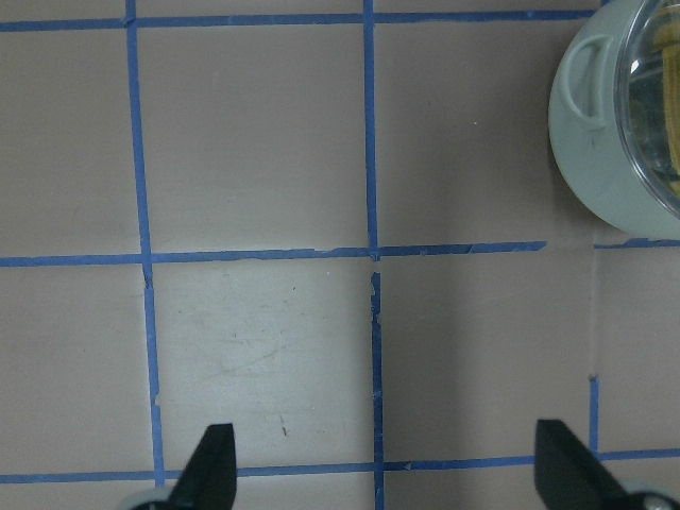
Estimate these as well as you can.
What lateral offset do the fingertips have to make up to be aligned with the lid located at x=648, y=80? About 223 mm to the right.
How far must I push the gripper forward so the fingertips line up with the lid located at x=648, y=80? The lid located at x=648, y=80 is 235 mm ahead.
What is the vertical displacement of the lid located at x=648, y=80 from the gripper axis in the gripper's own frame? Nudge it 170 mm up.
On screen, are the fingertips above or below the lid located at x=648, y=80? The fingertips appear below the lid located at x=648, y=80 in the frame.
